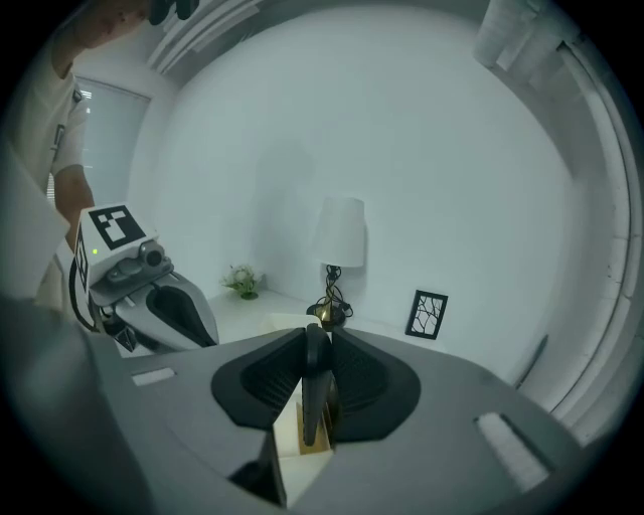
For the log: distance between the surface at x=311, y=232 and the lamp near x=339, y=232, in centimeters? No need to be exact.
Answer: 19 centimeters.
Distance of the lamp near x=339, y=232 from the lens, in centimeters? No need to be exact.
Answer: 38 centimeters.
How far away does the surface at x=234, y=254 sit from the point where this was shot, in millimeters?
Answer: 681 millimeters.
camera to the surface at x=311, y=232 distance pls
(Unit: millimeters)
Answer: 541 millimeters.
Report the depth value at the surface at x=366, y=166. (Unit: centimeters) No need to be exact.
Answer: 45 centimeters.
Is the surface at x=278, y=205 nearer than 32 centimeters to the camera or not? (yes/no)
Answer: No.
